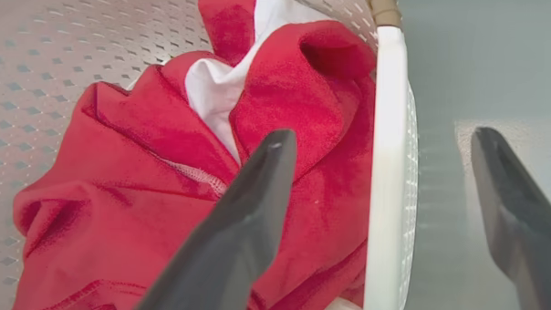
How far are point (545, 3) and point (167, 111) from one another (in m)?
0.234

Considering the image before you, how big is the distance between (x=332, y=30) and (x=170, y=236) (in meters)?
0.114

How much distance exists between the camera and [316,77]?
0.203m

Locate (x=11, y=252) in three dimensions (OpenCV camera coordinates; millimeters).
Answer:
(-156, 58, 322)

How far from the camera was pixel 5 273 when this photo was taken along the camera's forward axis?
316 millimetres

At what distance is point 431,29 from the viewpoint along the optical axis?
0.280 meters

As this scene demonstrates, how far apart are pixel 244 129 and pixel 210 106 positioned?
0.072ft

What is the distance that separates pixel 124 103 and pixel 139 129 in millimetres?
20

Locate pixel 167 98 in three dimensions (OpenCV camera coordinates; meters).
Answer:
(-0.053, -0.029, 0.250)

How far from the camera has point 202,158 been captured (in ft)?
0.789

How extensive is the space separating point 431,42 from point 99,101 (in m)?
0.201

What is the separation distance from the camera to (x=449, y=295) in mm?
243

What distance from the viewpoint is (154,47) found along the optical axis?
313mm

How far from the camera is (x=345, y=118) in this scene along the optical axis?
0.702 feet

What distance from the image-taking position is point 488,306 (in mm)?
227

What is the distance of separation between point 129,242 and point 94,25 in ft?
0.527

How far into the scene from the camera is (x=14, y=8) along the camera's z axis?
30.6 centimetres

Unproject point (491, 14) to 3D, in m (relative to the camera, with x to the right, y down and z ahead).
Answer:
(0.138, -0.093, 0.267)
